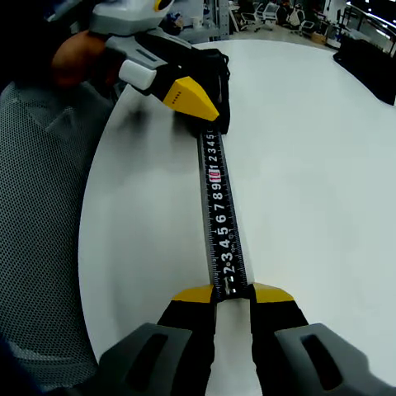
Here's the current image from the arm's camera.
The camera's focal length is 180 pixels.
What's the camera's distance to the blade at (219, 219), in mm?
About 130 millimeters.
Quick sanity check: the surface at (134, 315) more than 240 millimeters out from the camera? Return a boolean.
False
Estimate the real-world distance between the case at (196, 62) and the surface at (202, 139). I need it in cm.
About 8 centimeters.
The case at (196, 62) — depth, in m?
About 0.12 meters.
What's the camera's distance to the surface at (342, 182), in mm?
About 135 millimeters.
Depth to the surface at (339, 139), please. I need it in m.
About 0.16 meters.
